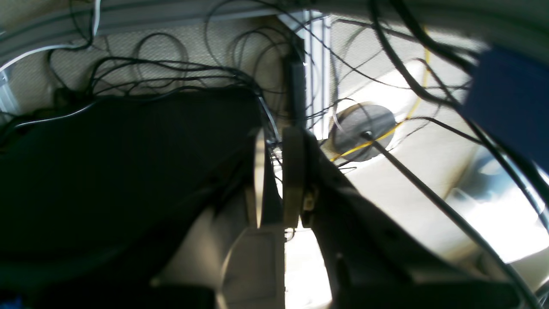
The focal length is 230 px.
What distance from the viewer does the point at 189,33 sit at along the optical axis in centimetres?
44.8

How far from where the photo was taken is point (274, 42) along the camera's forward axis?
48.8cm

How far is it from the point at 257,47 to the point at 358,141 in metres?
0.368

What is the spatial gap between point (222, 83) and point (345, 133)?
1.129 ft

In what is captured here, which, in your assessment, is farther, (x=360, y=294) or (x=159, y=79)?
(x=159, y=79)

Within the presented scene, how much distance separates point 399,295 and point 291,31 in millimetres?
522

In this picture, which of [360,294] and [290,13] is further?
[290,13]

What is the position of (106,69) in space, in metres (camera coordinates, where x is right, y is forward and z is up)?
(-0.340, 0.454, 0.172)

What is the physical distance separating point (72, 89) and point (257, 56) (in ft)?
1.239

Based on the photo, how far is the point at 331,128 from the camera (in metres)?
0.621

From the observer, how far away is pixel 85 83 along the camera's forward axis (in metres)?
0.461

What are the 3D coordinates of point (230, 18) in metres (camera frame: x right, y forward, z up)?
(-0.094, 0.445, 0.266)

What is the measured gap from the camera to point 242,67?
502 mm

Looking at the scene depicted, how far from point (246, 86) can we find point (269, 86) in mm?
54

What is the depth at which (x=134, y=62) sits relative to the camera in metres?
0.457

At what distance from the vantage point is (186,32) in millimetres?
446

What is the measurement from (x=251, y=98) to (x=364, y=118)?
305 mm

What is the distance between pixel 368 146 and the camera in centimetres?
66.6

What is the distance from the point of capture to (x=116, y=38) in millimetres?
433

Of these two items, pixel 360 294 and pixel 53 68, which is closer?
pixel 360 294

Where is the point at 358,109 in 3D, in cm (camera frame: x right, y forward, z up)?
(20.5, 60.5, 12.3)
